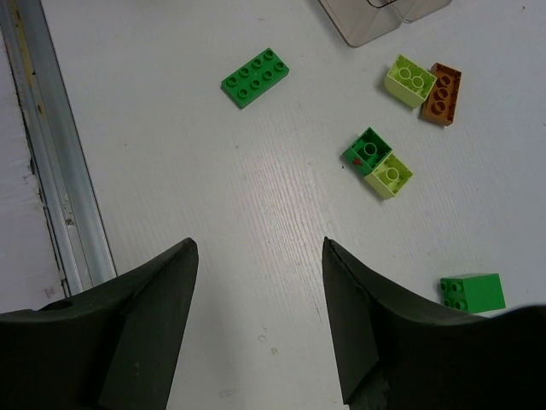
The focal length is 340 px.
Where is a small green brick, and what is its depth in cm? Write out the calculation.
Location: (266, 68)
Endpoints: (230, 96), (279, 59)
Apparent span = sqrt((279 - 230)^2 + (96 - 59)^2) = 61 px
Actual span: about 6.3 cm
Depth = focal length * actual span / apparent span = 340 * 6.3 / 61 = 35.1 cm
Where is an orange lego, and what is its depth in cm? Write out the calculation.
Location: (438, 108)
Endpoints: (431, 92), (457, 98)
Apparent span = sqrt((457 - 431)^2 + (98 - 92)^2) = 27 px
Actual span: about 2.8 cm
Depth = focal length * actual span / apparent span = 340 * 2.8 / 27 = 35.3 cm
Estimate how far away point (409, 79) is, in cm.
34.4
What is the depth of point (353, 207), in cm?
33.0
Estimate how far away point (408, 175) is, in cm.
32.2
